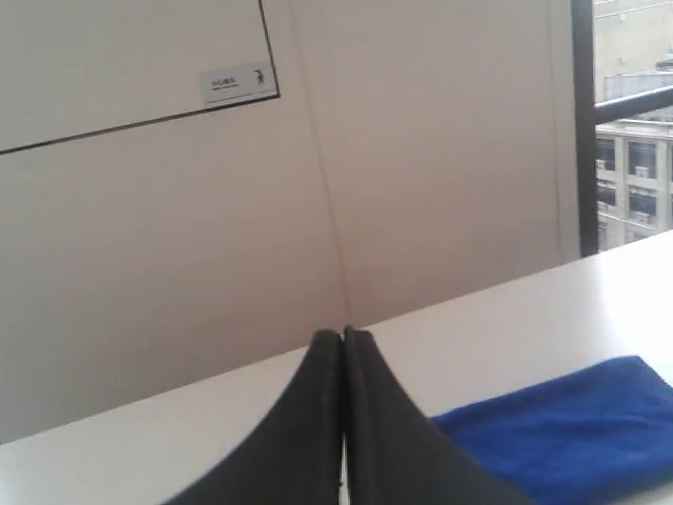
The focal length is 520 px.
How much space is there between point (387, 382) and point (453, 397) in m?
0.569

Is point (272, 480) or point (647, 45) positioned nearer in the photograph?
point (272, 480)

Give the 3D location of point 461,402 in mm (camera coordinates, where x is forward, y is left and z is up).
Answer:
(608, -147, -202)

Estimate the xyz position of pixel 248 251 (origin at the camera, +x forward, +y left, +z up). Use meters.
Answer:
(0.961, 0.160, -0.042)

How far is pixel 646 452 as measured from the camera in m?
0.471

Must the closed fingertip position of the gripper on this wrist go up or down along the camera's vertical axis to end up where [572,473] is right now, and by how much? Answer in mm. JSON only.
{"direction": "down", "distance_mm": 184}

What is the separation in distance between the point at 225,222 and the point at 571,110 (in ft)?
2.406

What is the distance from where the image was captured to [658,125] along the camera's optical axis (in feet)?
5.711

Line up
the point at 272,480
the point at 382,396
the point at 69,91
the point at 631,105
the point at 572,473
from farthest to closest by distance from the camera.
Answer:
the point at 631,105, the point at 69,91, the point at 572,473, the point at 382,396, the point at 272,480

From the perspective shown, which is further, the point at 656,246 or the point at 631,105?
the point at 631,105

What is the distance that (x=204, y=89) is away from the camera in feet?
2.906

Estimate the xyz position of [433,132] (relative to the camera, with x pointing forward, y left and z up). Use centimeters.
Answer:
(100.1, -19.1, 18.8)

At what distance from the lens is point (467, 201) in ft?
3.464

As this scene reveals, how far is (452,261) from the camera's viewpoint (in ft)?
3.542

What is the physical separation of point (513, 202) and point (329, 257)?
0.409 metres

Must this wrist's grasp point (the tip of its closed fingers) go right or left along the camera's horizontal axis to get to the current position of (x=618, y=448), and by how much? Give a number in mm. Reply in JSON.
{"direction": "right", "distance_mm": 261}

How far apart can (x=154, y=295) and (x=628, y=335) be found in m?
0.750

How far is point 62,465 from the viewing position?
0.657 meters

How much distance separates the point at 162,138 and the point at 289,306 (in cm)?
38.8

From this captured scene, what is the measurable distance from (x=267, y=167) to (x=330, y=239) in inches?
7.24

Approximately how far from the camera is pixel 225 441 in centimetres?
63.5

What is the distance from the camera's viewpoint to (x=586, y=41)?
1050 millimetres

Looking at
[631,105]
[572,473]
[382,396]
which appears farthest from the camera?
[631,105]

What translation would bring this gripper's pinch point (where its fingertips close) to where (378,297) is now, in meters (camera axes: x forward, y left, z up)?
(0.933, -0.086, -0.106)

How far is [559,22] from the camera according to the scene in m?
1.019

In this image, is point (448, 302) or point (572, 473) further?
point (448, 302)

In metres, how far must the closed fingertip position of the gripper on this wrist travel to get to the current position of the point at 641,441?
0.493
